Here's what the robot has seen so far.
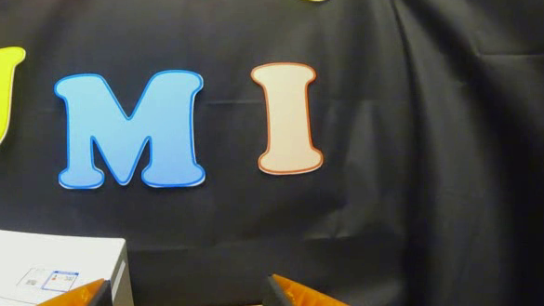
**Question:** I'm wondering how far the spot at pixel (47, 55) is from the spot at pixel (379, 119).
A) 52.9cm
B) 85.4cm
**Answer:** B

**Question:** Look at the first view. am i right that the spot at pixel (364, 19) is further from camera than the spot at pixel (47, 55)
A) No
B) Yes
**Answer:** B

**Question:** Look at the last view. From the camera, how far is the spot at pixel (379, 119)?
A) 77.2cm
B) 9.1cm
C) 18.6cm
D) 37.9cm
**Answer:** A

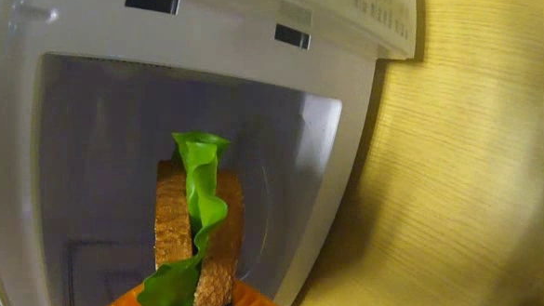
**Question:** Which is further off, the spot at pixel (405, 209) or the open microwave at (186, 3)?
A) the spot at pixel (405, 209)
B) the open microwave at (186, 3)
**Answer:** A

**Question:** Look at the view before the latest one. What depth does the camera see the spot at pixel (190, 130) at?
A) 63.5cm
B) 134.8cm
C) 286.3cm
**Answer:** A

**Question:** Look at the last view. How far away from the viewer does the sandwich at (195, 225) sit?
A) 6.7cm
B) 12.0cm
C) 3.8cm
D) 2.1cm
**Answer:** B

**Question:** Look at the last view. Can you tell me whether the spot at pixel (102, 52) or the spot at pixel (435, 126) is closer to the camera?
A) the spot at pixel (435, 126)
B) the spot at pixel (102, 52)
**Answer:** B

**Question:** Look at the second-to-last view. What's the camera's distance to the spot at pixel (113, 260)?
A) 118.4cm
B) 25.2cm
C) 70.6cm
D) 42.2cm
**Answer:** D

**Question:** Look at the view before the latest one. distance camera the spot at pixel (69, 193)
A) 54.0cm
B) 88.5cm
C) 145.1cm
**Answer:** A

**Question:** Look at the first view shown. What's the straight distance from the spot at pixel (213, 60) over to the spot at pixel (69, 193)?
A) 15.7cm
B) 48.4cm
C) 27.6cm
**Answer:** B

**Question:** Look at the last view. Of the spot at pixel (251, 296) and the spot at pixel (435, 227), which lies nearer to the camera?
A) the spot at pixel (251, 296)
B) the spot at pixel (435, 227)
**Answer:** A

